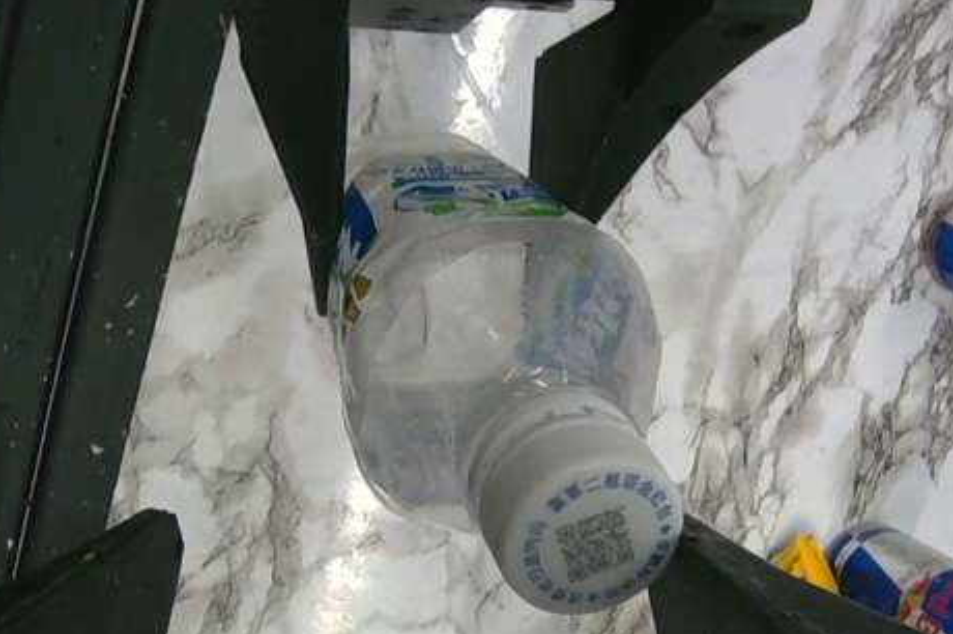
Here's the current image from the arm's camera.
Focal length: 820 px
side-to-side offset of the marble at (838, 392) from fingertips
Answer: 218 millimetres right.
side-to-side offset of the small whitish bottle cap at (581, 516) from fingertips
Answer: 26 millimetres right.
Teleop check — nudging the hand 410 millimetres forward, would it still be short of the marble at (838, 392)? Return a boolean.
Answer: False
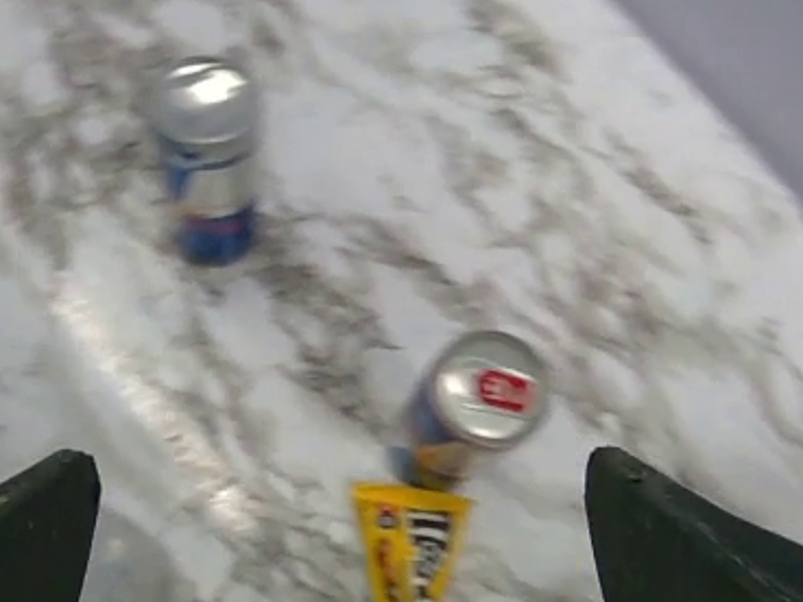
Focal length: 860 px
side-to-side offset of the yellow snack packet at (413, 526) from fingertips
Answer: 28 millimetres right.
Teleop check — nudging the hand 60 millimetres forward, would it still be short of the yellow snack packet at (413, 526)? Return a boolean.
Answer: True
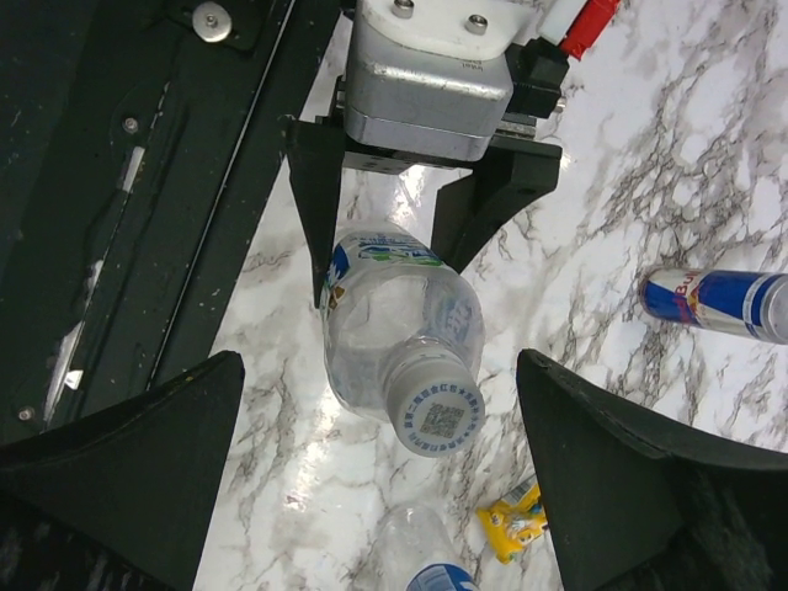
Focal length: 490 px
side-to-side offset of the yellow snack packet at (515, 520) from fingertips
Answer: 112 millimetres right.
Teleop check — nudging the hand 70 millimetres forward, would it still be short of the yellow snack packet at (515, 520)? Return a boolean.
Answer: False
